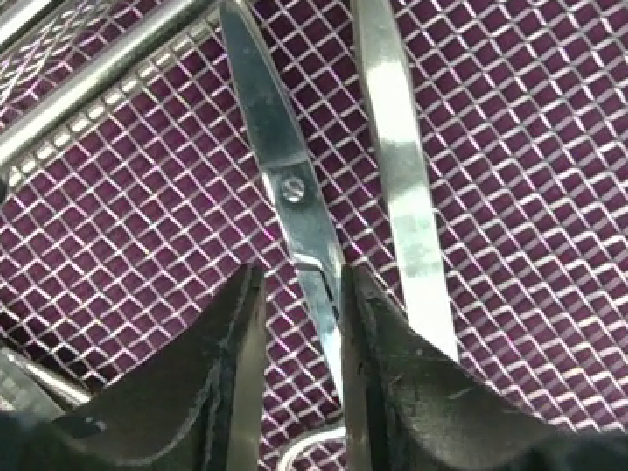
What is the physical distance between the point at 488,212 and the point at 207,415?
0.098 meters

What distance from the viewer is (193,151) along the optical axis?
0.167 m

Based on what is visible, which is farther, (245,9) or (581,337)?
(581,337)

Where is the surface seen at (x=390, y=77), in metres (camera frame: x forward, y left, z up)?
(0.148, -0.015, 0.031)

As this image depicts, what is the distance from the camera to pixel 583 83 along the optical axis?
0.160 metres

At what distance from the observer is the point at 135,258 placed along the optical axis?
17.6 centimetres

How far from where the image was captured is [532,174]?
6.72 inches

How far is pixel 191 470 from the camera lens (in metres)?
0.084

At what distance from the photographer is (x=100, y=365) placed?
0.184m

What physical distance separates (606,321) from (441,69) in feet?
0.243

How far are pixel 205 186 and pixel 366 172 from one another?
3.6 cm

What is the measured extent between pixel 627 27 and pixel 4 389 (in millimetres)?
163

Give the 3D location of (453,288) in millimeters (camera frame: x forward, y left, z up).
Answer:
(179, -33, -12)

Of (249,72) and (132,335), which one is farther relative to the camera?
(132,335)

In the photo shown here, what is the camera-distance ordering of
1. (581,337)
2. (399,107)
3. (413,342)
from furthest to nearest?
(581,337) > (399,107) > (413,342)

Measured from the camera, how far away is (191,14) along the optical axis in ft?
0.490

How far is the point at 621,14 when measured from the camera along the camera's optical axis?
157 millimetres

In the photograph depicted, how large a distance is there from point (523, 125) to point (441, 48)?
0.082 ft

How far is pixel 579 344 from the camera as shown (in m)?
0.184

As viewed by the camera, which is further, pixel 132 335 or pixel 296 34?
pixel 132 335

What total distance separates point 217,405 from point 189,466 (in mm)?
19

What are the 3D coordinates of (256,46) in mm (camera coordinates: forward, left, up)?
(154, 12, 39)

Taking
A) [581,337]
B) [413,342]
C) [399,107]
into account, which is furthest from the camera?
[581,337]
